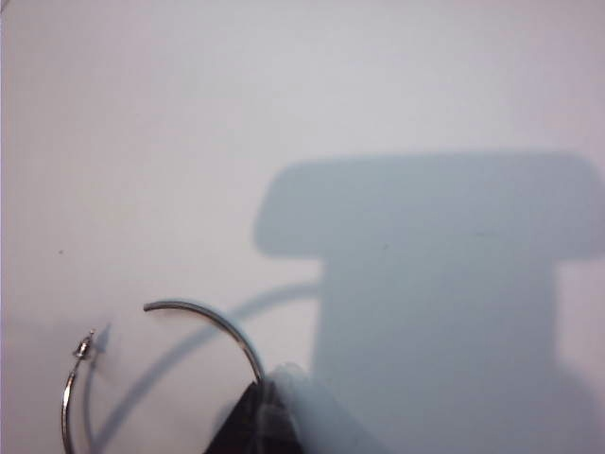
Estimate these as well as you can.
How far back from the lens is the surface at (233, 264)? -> around 9.8 cm
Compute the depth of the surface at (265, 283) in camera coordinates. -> around 9.5 cm
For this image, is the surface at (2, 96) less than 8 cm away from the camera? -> no
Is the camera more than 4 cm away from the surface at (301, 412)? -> yes
